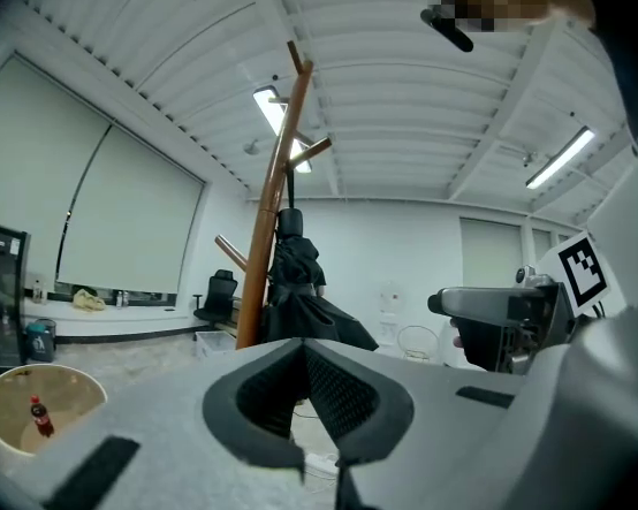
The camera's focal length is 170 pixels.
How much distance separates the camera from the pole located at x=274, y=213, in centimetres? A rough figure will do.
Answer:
Close to 26 centimetres.
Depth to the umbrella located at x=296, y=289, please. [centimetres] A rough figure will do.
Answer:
Roughly 22 centimetres from the viewpoint.
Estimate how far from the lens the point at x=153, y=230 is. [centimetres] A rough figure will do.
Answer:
The point at x=153, y=230 sits about 181 centimetres away.
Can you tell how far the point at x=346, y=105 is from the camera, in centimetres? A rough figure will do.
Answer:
That's 146 centimetres.
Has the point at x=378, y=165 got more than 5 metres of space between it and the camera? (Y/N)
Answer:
N
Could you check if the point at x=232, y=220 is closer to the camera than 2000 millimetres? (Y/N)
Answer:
N
